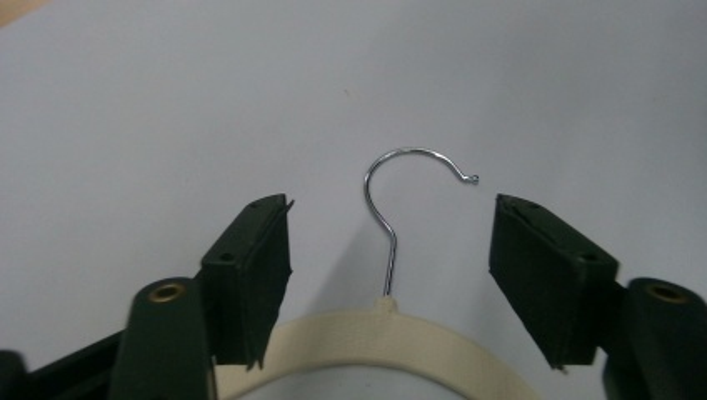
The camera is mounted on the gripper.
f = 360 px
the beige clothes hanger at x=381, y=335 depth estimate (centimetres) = 13.2
